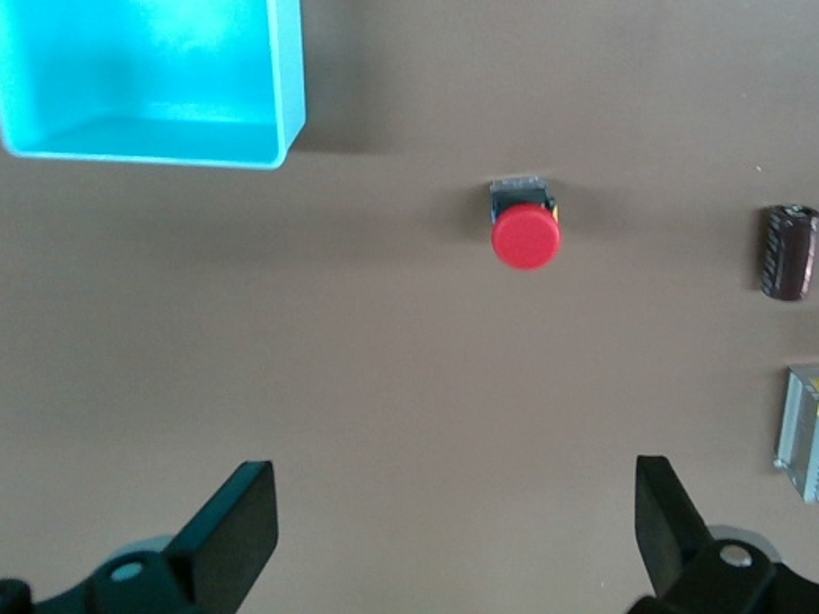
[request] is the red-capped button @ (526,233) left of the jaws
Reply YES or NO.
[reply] NO
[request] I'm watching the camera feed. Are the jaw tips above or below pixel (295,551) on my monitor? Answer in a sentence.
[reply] In the frame, the jaw tips are above pixel (295,551).
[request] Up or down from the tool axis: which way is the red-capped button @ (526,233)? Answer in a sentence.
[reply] For pointing at the red-capped button @ (526,233), the required vertical shift in the end effector's frame is up.
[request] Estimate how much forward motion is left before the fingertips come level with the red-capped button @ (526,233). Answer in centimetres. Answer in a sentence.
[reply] Along where the gripper points, the separation between its tips and the red-capped button @ (526,233) is 17.8 centimetres.
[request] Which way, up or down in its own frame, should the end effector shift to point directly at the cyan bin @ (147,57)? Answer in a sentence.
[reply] For pointing at the cyan bin @ (147,57), the required vertical shift in gripper coordinates is up.
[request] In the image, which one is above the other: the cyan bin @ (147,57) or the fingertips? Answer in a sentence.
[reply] The cyan bin @ (147,57) appears above the fingertips in the image.
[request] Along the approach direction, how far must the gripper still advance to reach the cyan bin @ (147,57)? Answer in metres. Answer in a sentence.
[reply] Moving straight along its axis, the tool tip reaches the level of the cyan bin @ (147,57) after 0.219 metres.
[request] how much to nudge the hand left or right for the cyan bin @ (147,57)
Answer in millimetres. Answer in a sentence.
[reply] To be in line with the cyan bin @ (147,57), the fingertips should slide 204 millimetres to the left.
